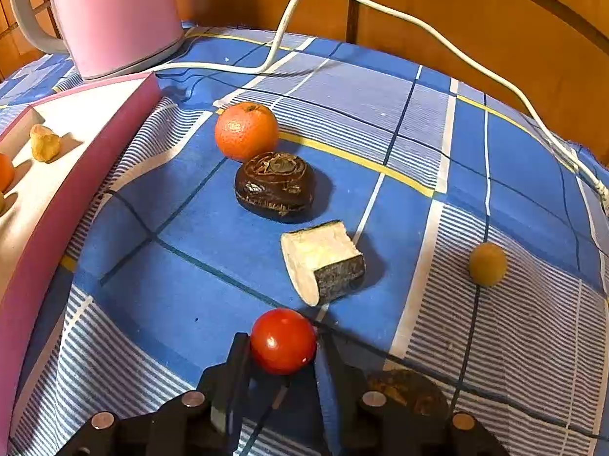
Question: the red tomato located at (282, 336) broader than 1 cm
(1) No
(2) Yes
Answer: 2

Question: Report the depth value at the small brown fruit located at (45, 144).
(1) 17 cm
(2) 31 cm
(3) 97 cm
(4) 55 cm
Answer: 1

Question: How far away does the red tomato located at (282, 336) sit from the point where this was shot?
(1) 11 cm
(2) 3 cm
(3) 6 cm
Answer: 1

